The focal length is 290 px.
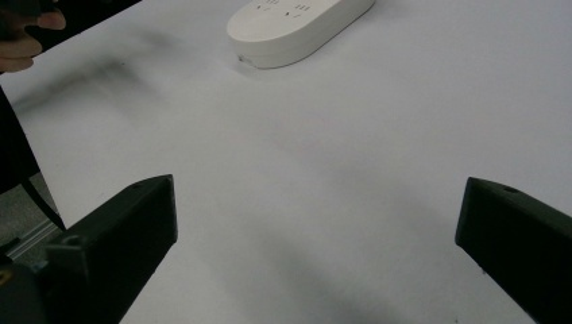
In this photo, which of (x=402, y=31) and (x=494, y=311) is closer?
(x=494, y=311)

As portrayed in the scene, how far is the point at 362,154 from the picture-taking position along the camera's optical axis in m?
0.19

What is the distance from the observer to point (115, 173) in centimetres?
24.5

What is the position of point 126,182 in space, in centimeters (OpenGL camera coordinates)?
(-12.8, -1.7, -23.4)

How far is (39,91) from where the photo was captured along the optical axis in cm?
39.4

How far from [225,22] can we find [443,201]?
335 millimetres

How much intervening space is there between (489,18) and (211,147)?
0.25 meters

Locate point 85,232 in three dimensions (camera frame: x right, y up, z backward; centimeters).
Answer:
(-4.3, -1.5, -6.3)

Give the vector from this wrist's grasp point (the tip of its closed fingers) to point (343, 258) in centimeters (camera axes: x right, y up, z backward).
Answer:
(2.2, -4.5, -4.2)

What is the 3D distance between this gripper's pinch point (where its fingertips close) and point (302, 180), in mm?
80

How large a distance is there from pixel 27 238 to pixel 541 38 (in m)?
1.42

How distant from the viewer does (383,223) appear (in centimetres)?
16.0

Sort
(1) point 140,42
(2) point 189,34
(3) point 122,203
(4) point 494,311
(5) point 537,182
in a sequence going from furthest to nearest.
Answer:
(1) point 140,42 → (2) point 189,34 → (5) point 537,182 → (4) point 494,311 → (3) point 122,203

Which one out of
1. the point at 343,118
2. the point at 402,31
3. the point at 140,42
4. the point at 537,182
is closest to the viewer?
the point at 537,182

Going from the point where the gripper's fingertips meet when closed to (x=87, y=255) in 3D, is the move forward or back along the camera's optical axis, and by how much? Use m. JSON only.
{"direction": "back", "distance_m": 0.054}

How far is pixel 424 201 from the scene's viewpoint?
6.36 inches

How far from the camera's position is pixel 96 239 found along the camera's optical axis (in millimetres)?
60

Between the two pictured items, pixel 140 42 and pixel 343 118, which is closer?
pixel 343 118

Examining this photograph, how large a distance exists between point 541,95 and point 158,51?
38.7cm

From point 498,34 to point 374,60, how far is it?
0.10 m

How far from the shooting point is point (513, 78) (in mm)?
198

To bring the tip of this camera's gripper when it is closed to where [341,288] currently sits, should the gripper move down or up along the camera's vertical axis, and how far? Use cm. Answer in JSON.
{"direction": "down", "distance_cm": 5.7}

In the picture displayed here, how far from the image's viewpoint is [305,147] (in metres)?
0.21

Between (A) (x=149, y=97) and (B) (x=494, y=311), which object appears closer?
(B) (x=494, y=311)

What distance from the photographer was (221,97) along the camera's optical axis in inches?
10.74

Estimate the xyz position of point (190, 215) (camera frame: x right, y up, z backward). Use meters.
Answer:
(-0.064, -0.036, -0.198)

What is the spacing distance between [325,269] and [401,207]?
0.05m
